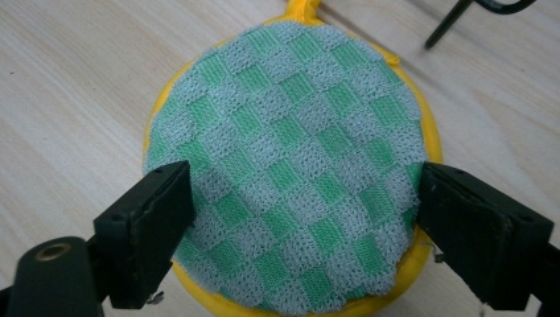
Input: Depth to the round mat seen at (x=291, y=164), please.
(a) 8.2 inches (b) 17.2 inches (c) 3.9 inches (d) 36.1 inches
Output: c
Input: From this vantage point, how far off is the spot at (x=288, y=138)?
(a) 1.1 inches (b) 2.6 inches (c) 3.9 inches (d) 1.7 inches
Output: c
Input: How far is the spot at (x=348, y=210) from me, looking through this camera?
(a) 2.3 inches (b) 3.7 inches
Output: b
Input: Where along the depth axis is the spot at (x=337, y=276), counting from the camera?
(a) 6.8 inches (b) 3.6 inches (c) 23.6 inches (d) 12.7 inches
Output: b
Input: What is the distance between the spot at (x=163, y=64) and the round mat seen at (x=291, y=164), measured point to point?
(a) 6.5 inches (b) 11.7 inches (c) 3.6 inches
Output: c
